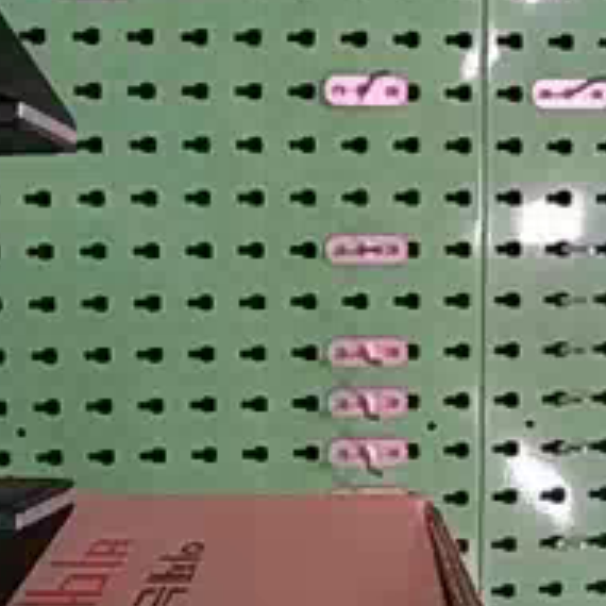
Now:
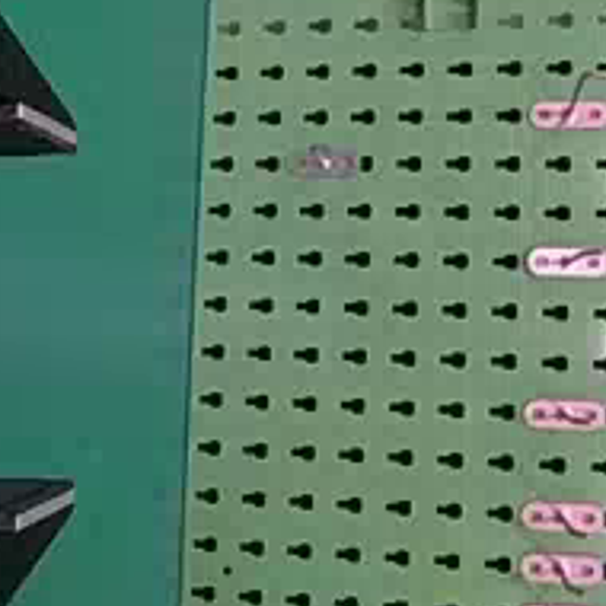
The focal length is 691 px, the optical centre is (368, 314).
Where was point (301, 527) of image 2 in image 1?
[99, 383]
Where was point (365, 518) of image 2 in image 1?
[166, 367]
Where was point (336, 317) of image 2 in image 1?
[122, 156]
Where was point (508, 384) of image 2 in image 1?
[308, 221]
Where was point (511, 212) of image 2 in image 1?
[306, 37]
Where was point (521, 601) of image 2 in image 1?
[330, 436]
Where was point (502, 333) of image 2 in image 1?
[300, 168]
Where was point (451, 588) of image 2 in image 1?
[259, 430]
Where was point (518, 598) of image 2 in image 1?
[326, 433]
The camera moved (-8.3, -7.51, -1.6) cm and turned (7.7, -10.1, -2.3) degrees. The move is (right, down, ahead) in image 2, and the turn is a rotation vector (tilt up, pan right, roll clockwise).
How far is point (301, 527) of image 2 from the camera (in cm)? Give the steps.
Match in image 1: (99, 383)
Lens distortion: small
Without the rotation = (99, 383) rotated by (-7.7, 10.1, 2.3) degrees = (223, 465)
Shift in x = 223 - 301 = -78 px
Pixels from centre = 223 - 368 = -145 px
Depth = (focal length · move right - pixels from centre · move ahead) / shift = (691 · (-8.3) - (-145) · (-1.6)) / (-78) = (-5735.3 - 232) / (-78) = -5967.3 / (-78) = 76.5 cm
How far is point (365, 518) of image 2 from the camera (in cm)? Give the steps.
Match in image 1: (166, 367)
Lens distortion: small
Without the rotation = (166, 367) rotated by (-7.7, 10.1, 2.3) degrees = (287, 453)
Shift in x = 287 - 365 = -78 px
Pixels from centre = 287 - 368 = -81 px
Depth = (focal length · move right - pixels from centre · move ahead) / shift = (691 · (-8.3) - (-81) · (-1.6)) / (-78) = (-5735.3 - 129.6) / (-78) = -5864.9 / (-78) = 75.2 cm
